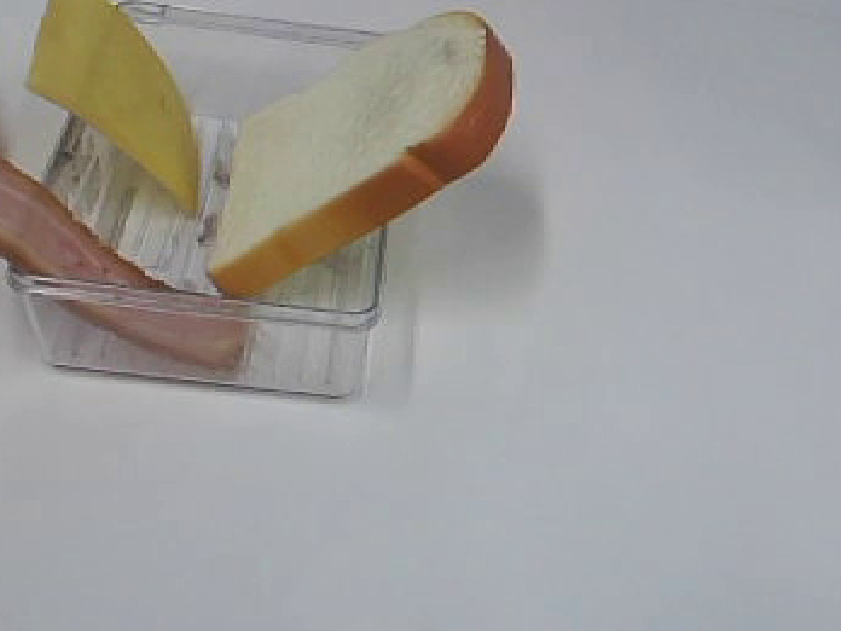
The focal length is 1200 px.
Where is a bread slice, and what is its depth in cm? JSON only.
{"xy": [349, 151], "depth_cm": 45.4}
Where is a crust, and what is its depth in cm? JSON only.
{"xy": [441, 158], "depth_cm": 42.8}
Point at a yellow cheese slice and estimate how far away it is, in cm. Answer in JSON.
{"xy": [97, 66], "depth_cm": 49.1}
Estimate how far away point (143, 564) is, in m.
0.405
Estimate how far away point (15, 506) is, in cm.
41.7
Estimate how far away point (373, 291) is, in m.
0.443
